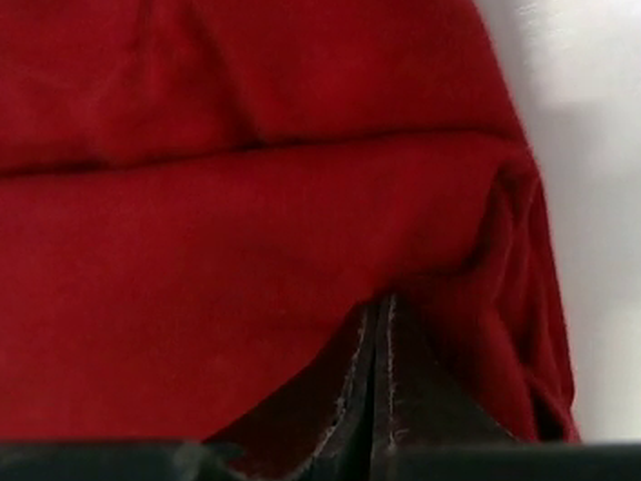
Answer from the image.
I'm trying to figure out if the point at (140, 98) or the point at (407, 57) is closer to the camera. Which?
The closer one is the point at (407, 57).
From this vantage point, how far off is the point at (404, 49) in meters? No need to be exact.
0.13 metres.
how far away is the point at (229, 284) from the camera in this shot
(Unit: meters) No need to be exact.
Maybe 0.16 metres.
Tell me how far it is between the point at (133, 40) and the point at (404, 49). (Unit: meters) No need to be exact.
Looks like 0.06 metres.
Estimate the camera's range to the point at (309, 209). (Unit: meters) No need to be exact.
Maybe 0.15 metres.
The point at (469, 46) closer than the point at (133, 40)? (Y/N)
Y
